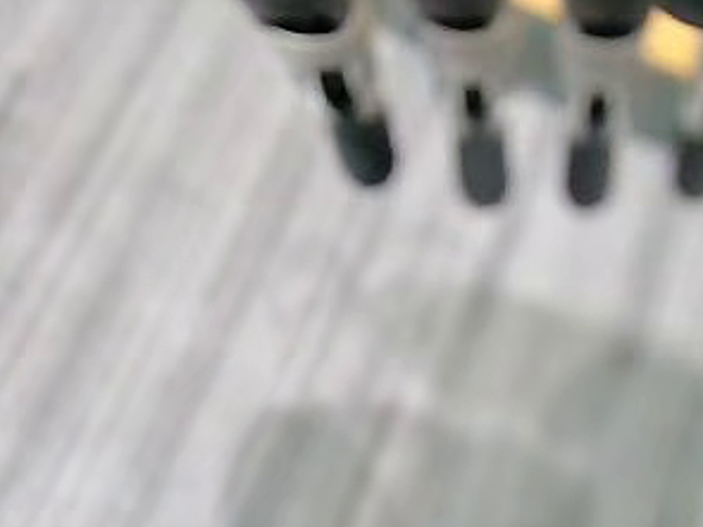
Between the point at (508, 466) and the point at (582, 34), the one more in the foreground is the point at (582, 34).
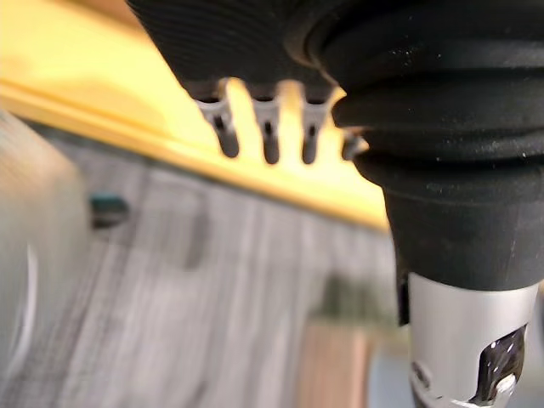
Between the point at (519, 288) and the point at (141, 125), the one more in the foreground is the point at (519, 288).
